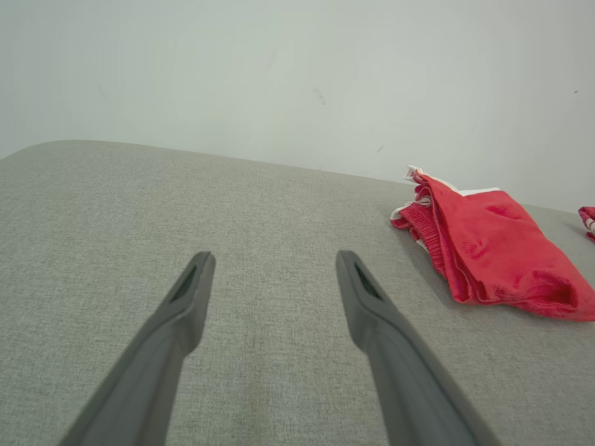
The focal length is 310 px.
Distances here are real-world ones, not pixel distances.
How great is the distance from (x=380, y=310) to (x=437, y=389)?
0.070 feet

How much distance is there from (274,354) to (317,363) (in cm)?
2.7

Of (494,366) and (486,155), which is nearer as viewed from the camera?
(494,366)

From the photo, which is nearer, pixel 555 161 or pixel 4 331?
pixel 4 331

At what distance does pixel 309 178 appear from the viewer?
41.3cm

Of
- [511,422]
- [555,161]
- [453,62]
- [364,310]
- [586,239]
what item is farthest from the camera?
[555,161]

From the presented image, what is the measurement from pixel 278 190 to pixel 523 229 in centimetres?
24.3

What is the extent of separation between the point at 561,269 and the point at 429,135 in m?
0.486

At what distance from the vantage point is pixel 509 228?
0.950 ft

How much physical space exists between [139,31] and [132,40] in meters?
0.021

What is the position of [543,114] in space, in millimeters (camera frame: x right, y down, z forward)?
(540, -239, 695)

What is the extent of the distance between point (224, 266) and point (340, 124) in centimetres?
49.9

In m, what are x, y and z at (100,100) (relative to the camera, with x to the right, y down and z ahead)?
(-0.395, -0.247, 0.558)

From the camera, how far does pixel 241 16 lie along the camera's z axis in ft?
1.685

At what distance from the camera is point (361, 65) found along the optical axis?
59.0 cm

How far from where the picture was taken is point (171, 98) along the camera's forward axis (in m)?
0.571

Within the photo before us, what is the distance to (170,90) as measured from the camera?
0.563 m

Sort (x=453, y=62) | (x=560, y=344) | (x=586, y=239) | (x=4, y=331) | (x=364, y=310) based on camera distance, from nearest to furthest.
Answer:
(x=364, y=310), (x=4, y=331), (x=560, y=344), (x=586, y=239), (x=453, y=62)

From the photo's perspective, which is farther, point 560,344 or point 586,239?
point 586,239

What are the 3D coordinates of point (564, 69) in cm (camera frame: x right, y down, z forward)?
(55.4, -31.8, 64.7)

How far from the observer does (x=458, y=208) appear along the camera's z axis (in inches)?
11.62

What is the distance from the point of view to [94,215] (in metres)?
0.254

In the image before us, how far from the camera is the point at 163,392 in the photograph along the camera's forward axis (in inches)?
2.41
